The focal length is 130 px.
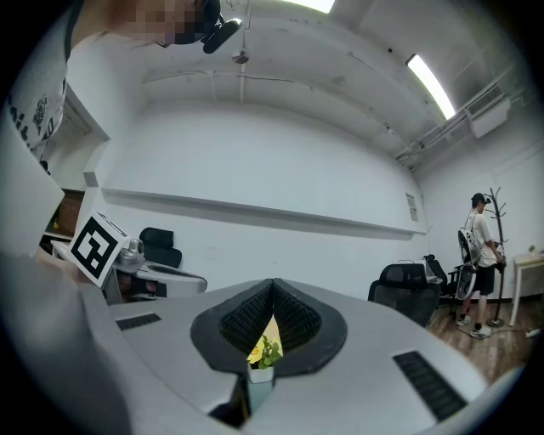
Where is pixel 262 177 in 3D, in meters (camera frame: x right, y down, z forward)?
(-0.122, -0.383, 1.264)

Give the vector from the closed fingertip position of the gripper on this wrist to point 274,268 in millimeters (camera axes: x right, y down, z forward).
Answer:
(5, 471, 1105)

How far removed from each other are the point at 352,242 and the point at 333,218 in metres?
0.461

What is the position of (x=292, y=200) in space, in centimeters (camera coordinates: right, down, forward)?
(18.5, -14.9, 126.7)

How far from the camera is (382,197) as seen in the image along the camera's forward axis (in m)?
1.604

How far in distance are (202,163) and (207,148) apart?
8.30 inches

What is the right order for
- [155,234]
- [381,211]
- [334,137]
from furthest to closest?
[334,137]
[381,211]
[155,234]

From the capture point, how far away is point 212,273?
3.562 feet

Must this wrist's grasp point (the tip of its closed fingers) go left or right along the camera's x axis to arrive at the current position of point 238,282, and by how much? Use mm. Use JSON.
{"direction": "left", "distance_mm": 333}

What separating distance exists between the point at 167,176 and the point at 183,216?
0.454m

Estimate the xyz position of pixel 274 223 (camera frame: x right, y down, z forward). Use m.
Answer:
(-0.001, 0.083, 1.316)

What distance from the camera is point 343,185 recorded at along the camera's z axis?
1467mm

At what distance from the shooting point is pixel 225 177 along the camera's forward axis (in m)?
1.191

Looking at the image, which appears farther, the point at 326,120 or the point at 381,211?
the point at 326,120

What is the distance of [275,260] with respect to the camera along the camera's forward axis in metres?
1.233

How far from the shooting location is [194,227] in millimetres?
1146

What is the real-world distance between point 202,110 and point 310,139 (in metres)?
1.559

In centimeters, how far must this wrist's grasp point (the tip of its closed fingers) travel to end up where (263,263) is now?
117.6

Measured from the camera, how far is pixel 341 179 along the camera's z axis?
148.3 centimetres

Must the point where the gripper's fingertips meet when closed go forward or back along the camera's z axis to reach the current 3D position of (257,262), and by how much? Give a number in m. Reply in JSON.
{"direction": "forward", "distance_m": 1.088}

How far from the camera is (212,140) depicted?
1.265 meters

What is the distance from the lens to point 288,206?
1.244 meters

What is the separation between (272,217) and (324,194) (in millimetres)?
635

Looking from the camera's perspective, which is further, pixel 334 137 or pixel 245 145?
pixel 334 137

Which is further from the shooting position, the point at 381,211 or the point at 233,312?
the point at 381,211

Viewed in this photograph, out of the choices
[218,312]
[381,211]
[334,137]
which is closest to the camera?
[218,312]

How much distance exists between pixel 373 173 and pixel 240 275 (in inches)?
91.33
